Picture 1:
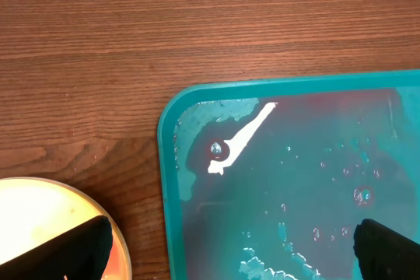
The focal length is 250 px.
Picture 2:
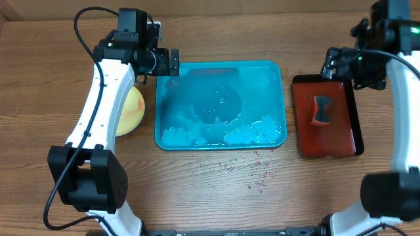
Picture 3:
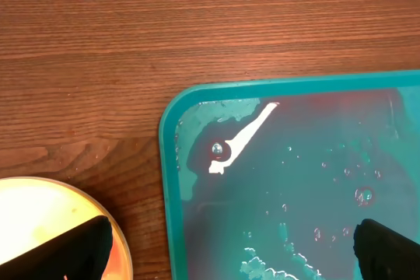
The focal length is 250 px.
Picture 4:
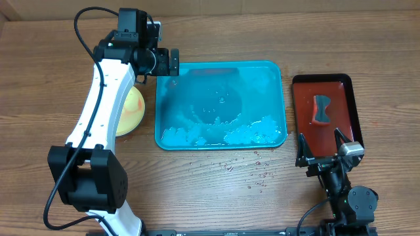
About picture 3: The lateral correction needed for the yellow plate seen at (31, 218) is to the left.
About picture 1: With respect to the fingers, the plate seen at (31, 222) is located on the left.
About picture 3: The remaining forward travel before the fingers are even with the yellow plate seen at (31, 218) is 10 cm.
